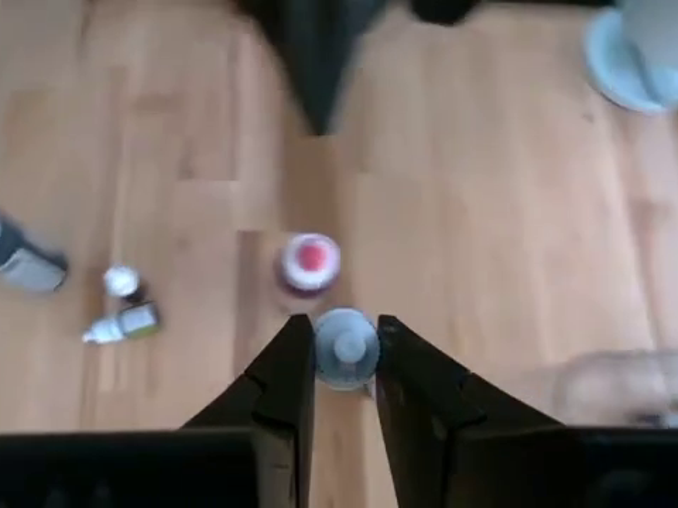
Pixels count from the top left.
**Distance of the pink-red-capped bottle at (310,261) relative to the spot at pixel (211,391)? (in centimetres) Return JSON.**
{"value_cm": 13.3}

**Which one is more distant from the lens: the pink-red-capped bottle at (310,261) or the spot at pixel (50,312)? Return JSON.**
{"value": "spot at pixel (50,312)"}

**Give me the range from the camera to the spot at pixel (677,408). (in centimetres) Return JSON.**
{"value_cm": 34.6}

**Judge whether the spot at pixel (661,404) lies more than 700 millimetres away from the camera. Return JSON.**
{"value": false}

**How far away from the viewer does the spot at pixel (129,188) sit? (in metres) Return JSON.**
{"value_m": 0.331}

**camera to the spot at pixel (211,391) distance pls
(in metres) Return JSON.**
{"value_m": 0.299}

